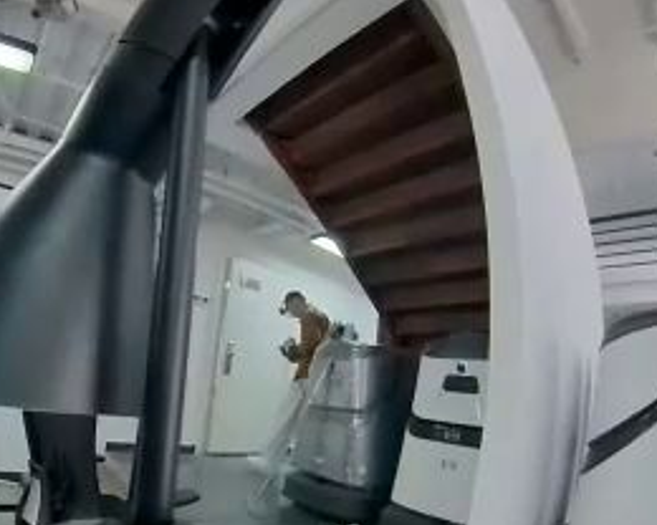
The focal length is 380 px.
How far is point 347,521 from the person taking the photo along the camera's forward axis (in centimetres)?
200.4

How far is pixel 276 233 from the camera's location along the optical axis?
4.46 metres

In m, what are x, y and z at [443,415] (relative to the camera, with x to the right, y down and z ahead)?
(0.572, 0.680, 1.820)

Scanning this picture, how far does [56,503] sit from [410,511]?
5.235 feet

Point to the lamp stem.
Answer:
[162,324]

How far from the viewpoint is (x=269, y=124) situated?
2623 millimetres

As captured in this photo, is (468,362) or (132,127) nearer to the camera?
(132,127)

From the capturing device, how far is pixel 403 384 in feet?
8.14

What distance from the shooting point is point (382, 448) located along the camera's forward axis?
2.23m

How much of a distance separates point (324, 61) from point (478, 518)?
230.8 centimetres

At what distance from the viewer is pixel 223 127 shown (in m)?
2.52

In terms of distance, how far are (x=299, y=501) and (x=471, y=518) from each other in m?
1.58

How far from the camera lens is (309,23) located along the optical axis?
1.81m

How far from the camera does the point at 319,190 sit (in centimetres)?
288.2

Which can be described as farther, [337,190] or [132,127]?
[337,190]

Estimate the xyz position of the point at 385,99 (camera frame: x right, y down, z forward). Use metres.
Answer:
(0.358, -0.917, 2.310)

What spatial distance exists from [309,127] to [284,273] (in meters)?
2.13

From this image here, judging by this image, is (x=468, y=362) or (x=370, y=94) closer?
(x=468, y=362)
